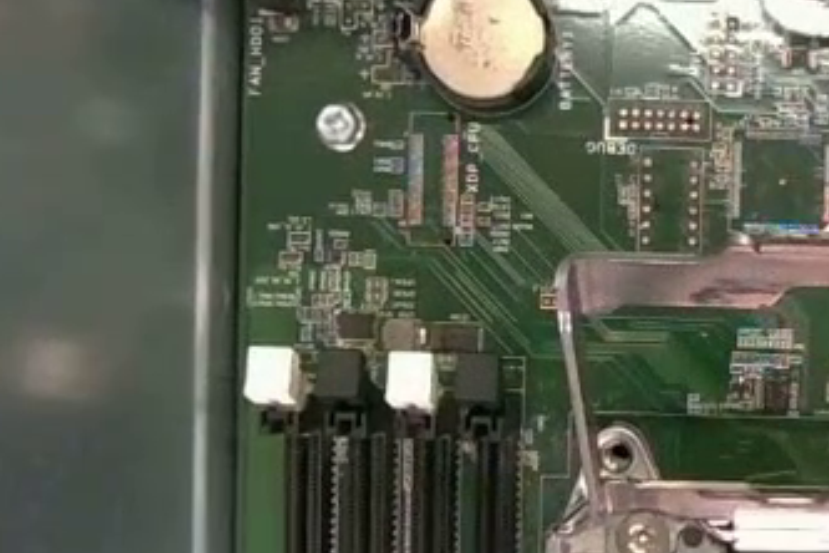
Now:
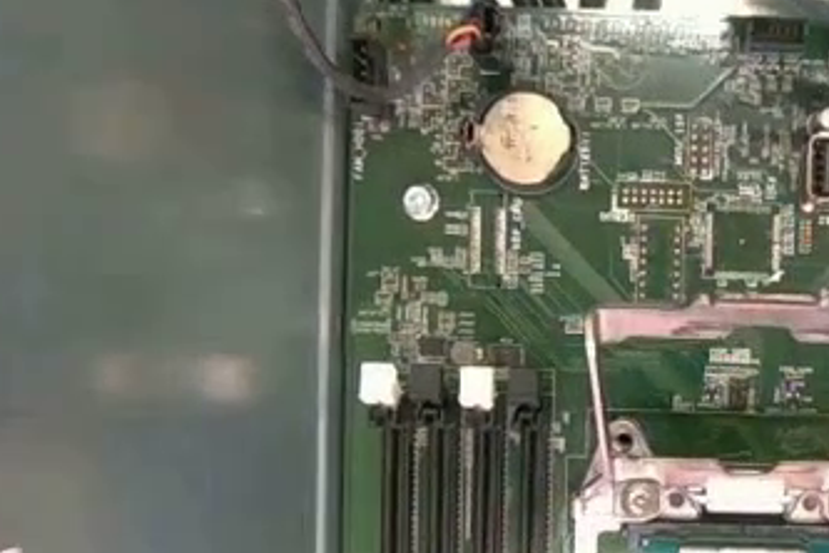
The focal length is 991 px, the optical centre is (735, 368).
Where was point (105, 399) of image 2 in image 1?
out of view
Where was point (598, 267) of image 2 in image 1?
[585, 217]
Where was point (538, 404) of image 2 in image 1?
[499, 405]
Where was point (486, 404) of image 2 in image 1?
[425, 404]
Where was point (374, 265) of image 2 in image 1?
[278, 214]
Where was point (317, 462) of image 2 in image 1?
[193, 484]
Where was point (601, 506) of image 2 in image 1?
[587, 546]
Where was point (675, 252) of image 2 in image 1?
[691, 197]
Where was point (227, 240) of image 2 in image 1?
[6, 151]
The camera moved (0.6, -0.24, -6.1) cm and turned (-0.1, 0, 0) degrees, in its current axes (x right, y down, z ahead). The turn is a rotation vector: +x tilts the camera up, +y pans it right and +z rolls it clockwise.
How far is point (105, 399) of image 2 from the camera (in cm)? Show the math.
In image 1: out of view, so can't triangulate
Estimated depth ≈ 13.7 cm
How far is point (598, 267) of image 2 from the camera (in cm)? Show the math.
In image 1: (585, 217)
Lens distortion: small
Corrected for the turn = (585, 217) rotated by (0.1, 0, 0) degrees = (585, 215)
Disparity in y = 215 - 267 = -52 px
Pixels from centre = 215 - 368 = -153 px
Depth = (focal length × move down - pixels from centre × move ahead) / disparity = (991 × (-0.24) - (-153) × (-6.1)) / (-52) = (-237.84 - 933.3) / (-52) = -1171.14 / (-52) = 22.5 cm
